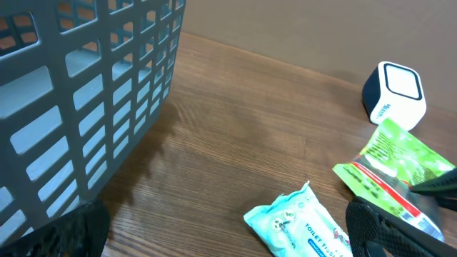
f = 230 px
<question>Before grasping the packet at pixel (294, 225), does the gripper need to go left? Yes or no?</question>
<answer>no</answer>
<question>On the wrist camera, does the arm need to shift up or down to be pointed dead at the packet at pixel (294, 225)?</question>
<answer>down</answer>
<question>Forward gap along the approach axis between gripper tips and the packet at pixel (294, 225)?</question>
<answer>~8.7 centimetres</answer>
